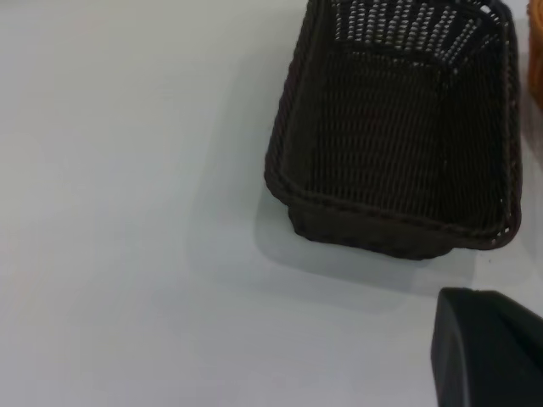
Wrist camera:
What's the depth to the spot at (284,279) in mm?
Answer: 491 millimetres.
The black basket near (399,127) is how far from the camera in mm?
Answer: The depth is 573 millimetres.
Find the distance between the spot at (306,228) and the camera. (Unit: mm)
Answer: That's 493 millimetres.
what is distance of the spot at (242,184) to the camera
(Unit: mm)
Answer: 541 millimetres, roughly.
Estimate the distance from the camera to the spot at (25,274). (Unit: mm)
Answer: The camera is 487 millimetres from the spot at (25,274).
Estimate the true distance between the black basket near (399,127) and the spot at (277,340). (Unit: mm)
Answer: Best guess: 270 millimetres.
